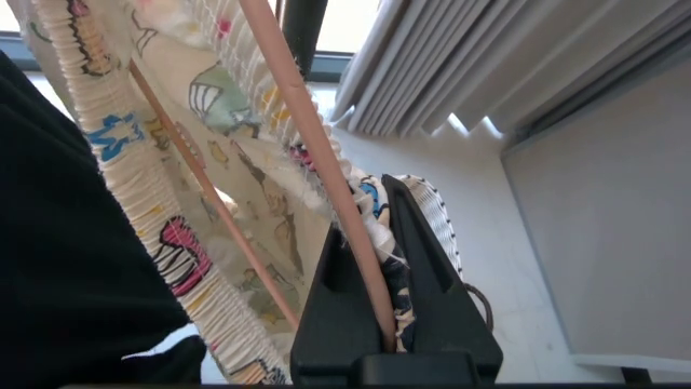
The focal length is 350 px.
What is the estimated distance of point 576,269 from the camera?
1222mm

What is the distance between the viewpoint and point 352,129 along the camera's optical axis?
4.310 ft

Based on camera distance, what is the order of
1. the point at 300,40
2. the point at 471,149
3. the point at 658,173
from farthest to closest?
1. the point at 471,149
2. the point at 658,173
3. the point at 300,40

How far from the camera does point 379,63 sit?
3.360 ft

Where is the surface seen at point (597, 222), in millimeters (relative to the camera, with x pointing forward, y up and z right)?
(1157, -98, 857)

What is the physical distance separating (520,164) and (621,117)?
1.209ft

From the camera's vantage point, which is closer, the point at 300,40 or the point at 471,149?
the point at 300,40

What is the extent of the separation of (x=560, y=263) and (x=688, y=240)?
1.220 feet

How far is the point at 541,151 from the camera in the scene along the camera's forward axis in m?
1.326

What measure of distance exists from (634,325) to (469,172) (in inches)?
28.34

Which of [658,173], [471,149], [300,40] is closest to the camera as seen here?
[300,40]

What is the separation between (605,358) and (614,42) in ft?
3.373

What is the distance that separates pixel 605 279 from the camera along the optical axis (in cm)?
114.4

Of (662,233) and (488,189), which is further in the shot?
(488,189)

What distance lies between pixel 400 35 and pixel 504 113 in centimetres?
69.9

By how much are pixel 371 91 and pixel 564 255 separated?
911mm

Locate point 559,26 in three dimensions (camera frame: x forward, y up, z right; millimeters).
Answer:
(969, 467, 611)

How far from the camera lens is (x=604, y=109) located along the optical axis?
45.03 inches

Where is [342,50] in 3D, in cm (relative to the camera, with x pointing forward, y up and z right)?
(137.6, 56.3, 0.1)

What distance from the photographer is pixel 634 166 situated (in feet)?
3.489

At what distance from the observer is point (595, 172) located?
3.813 feet

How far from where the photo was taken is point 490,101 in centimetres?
129.0

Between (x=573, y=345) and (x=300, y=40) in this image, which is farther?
(x=573, y=345)
